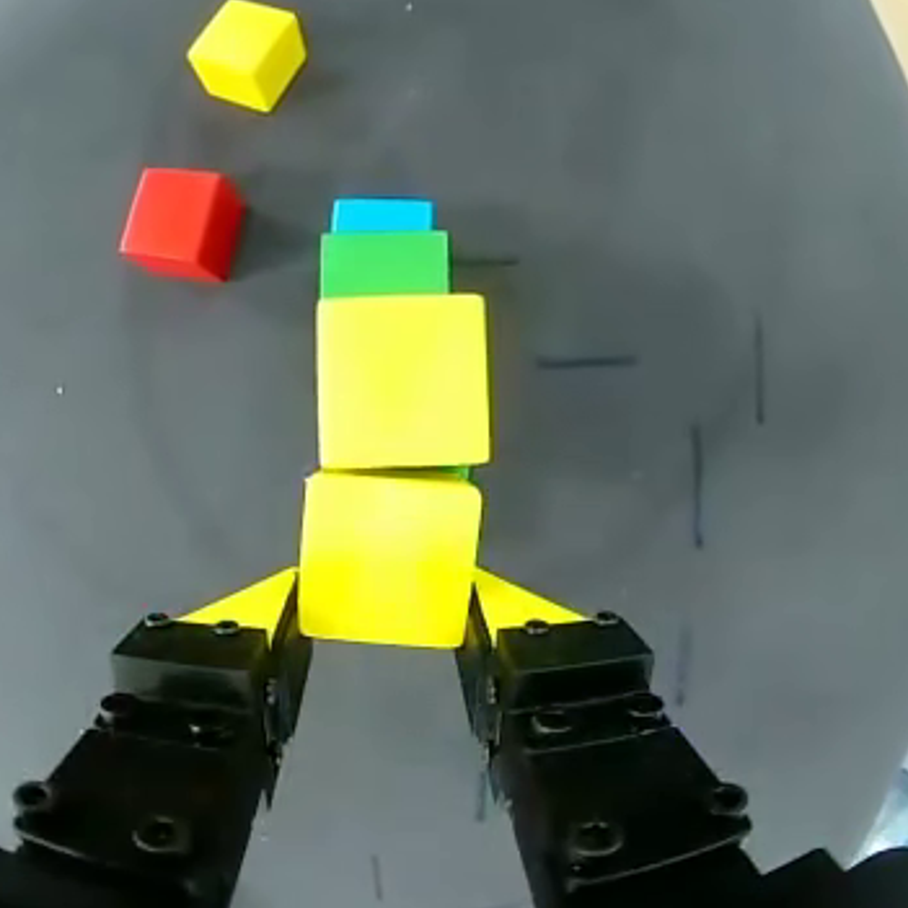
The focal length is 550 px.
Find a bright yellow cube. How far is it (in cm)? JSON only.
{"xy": [399, 358], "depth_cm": 9.5}
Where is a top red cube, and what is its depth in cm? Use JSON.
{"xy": [182, 234], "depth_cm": 15.7}
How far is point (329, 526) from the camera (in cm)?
9.3
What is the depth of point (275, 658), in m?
0.074
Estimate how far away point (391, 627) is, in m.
0.091
